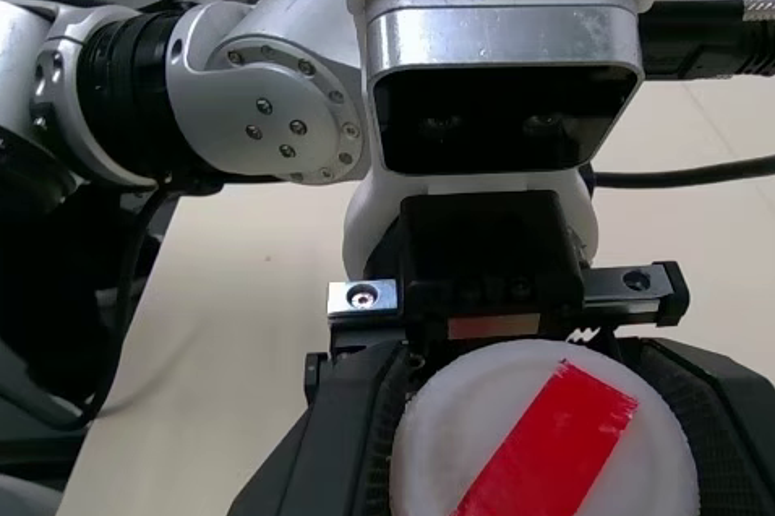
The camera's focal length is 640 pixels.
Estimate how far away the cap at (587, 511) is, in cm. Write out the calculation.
Real size ≈ 3.5 cm
Edges: (393, 511), (697, 511)
Size in the image = 697 - 393 = 304 px
Depth = focal length * real size / size in the image = 640 * 3.5 / 304 = 7.4 cm
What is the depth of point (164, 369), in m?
0.311
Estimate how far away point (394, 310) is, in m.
0.124
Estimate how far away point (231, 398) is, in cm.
29.9
